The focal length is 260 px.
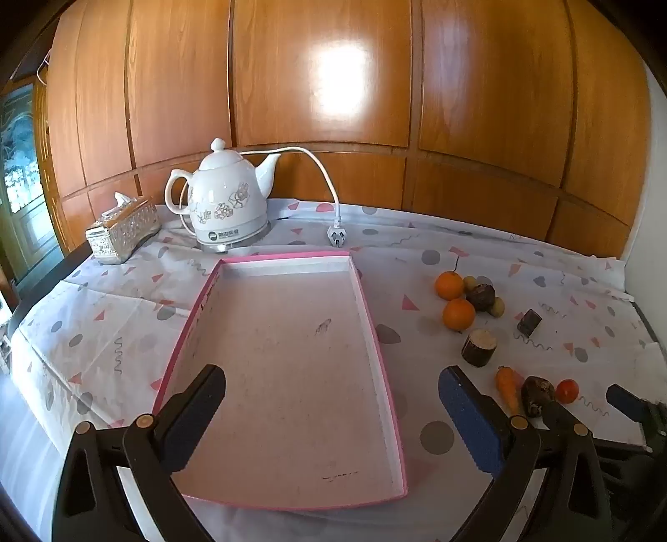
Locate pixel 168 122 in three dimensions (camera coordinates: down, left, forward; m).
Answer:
(-0.429, 0.418, 0.451)

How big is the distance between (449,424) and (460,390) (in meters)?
0.132

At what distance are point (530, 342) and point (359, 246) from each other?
12.26 inches

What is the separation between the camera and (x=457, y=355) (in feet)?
0.811

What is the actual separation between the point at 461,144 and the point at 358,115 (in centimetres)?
21.3

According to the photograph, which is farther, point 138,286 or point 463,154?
point 463,154

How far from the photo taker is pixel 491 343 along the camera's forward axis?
227 mm

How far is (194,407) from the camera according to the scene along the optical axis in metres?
0.077

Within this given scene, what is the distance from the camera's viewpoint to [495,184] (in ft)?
1.416

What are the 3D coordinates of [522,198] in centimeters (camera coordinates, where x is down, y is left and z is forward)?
(-20.5, -42.9, 42.8)

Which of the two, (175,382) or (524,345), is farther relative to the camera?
(524,345)

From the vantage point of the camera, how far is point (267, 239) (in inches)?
17.85

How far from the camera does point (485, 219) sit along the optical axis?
481mm

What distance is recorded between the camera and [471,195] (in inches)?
18.12

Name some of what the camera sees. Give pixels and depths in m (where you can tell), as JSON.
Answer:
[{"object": "wood-panelled wall", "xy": [317, 84], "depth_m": 0.380}, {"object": "patterned tablecloth", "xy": [104, 317]}, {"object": "unplugged plug", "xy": [336, 237], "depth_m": 0.428}, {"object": "patterned tissue box", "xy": [123, 232], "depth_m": 0.407}, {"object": "white ceramic kettle", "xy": [227, 200], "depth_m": 0.379}, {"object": "pink tray", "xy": [299, 361], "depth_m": 0.238}]

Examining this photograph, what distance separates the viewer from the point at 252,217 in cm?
42.4

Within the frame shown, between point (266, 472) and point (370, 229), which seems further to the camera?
point (370, 229)

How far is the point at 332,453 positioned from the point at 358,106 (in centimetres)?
53.4
